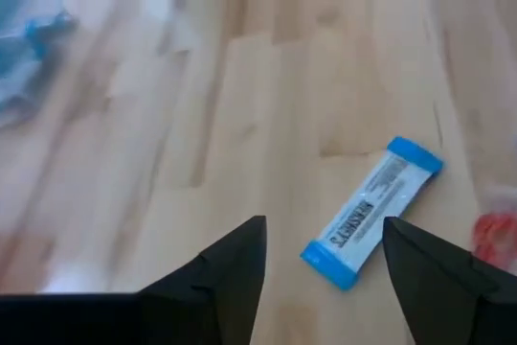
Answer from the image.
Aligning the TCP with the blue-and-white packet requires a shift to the right.
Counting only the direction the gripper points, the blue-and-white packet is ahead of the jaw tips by 5.9 cm.
